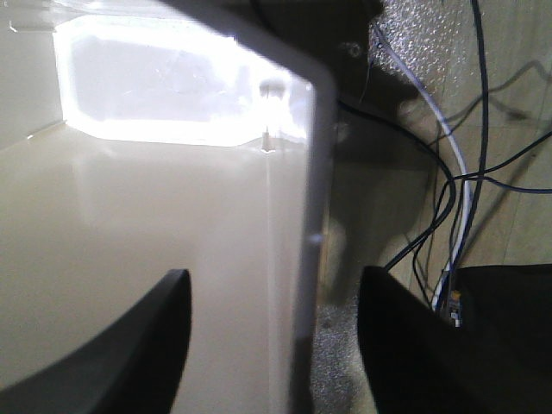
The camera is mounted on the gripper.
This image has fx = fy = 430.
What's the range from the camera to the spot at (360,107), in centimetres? Depth: 54.6 centimeters.
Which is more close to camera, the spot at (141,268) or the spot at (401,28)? The spot at (141,268) is closer to the camera.
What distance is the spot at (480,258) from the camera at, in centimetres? Estimated at 67.6 centimeters.
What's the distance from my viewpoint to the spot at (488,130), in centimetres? Maybe 55.1 centimeters.
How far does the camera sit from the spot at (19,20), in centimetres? Depth: 48.6 centimeters.
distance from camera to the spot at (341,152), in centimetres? The depth is 56.7 centimeters.
